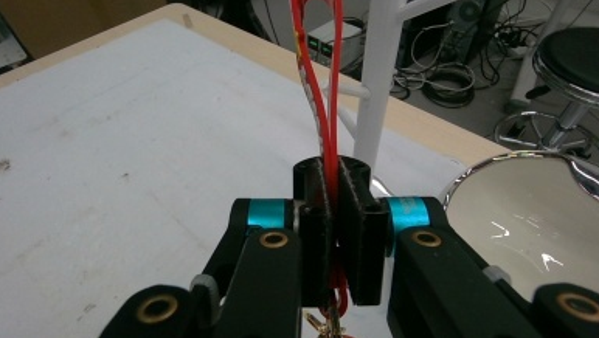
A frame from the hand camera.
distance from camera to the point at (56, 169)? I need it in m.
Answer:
0.372
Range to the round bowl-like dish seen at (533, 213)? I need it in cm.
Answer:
24.8
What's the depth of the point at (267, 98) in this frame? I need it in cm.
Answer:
44.4
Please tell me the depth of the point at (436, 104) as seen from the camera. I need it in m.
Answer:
1.415
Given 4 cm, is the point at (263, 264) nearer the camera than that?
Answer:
no
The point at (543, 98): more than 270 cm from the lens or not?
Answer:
no
